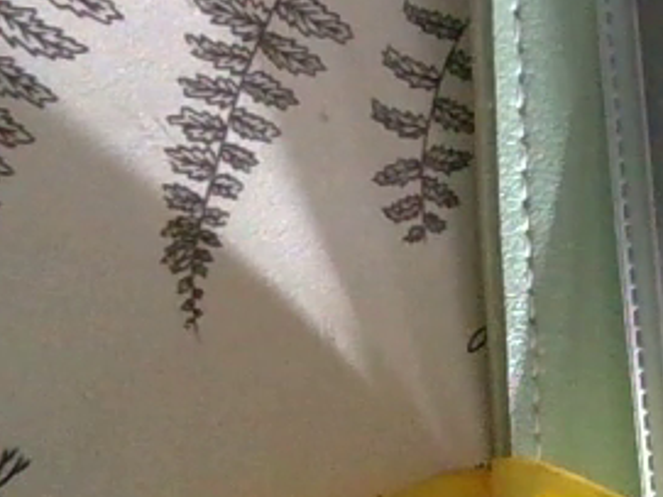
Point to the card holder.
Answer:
(554, 187)

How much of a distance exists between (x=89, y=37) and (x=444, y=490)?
0.05m

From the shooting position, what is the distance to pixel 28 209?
8.3 cm

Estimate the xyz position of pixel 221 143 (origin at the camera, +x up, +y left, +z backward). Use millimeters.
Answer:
(9, 10, -87)

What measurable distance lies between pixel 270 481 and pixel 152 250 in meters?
0.02

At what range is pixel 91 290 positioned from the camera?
85 mm

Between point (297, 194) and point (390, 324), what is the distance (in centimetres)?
1.6

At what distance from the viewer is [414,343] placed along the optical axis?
9.4cm

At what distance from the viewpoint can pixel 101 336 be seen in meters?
0.09

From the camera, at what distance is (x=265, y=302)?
0.293 ft

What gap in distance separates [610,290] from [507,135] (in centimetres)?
1.8

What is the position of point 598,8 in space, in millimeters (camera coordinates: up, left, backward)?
(23, -26, -89)

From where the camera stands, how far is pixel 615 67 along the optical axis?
0.09m

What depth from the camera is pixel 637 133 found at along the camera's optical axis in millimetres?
90

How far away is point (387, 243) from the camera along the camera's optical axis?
92 millimetres
